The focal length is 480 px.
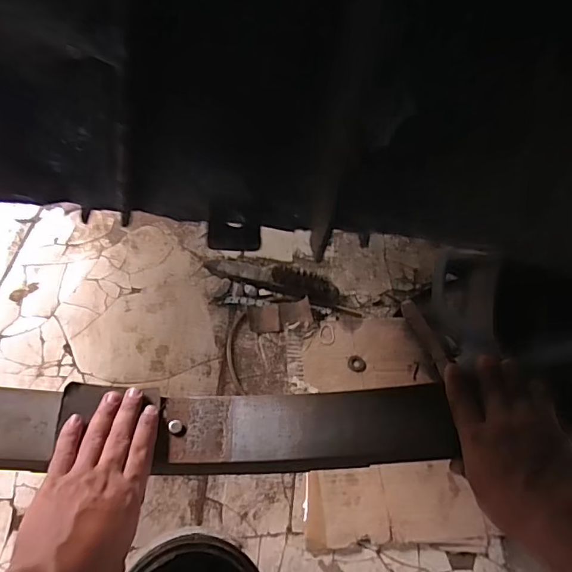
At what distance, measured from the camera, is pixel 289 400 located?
45.8 cm

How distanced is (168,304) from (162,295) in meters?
0.03

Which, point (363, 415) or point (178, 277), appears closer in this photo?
point (363, 415)

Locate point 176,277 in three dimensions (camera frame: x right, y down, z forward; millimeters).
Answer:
(-197, -16, 855)

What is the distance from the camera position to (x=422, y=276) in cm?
86.4

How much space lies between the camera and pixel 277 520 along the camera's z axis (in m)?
0.63

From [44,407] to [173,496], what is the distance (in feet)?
0.95

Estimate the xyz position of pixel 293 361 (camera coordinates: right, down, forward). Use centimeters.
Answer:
(1.2, 12.1, 75.6)

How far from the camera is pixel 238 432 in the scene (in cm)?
44.1

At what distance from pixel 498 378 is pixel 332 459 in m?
0.17

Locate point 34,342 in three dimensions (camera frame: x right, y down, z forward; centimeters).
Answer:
(-40.6, 9.2, 77.0)

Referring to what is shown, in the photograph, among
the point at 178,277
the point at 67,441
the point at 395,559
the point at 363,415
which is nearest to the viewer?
the point at 67,441

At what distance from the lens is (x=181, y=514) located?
632 mm

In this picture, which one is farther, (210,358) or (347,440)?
(210,358)

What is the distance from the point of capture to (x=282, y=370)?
0.76 m

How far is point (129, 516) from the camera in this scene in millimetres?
376

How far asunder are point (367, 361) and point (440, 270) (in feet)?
0.66

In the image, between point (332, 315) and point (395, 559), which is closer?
point (395, 559)

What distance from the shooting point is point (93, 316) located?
79.8 centimetres

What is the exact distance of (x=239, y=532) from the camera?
623mm

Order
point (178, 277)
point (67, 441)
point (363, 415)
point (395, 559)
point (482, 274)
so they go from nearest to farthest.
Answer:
point (67, 441) < point (363, 415) < point (395, 559) < point (482, 274) < point (178, 277)

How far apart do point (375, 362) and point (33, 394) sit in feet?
1.65

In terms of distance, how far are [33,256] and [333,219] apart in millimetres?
568
